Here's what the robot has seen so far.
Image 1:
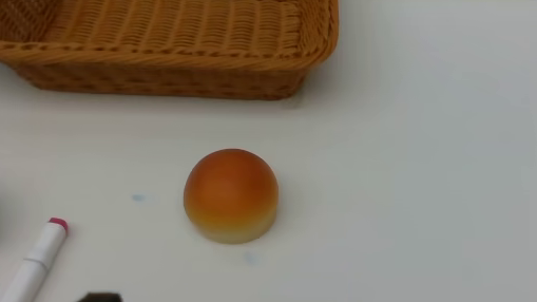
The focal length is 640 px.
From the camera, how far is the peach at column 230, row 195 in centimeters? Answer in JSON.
{"result_cm": 42.6}
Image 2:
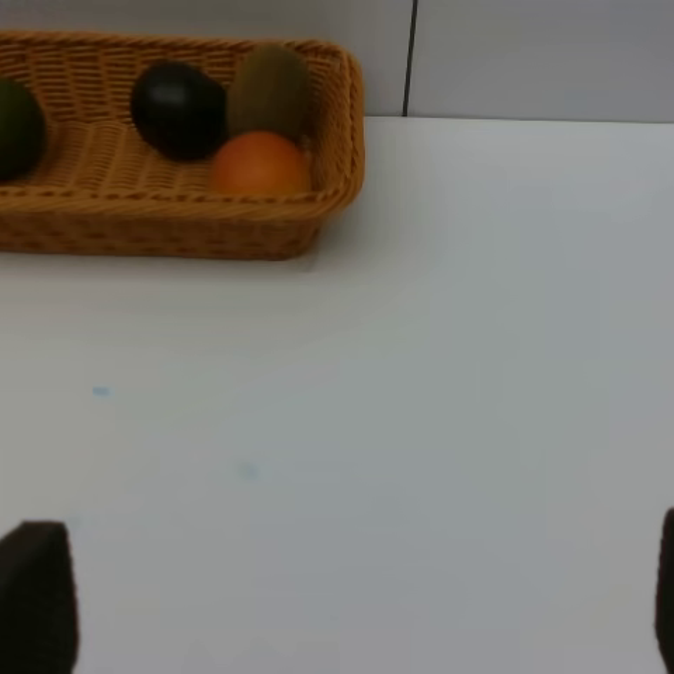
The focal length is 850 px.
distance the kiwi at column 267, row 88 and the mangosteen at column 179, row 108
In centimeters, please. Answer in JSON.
{"result_cm": 6.3}
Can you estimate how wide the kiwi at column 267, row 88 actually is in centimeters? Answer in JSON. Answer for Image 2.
{"result_cm": 5.9}
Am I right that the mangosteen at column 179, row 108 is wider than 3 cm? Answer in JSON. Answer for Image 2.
{"result": true}
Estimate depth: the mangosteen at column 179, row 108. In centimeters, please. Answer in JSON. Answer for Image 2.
{"result_cm": 59.9}
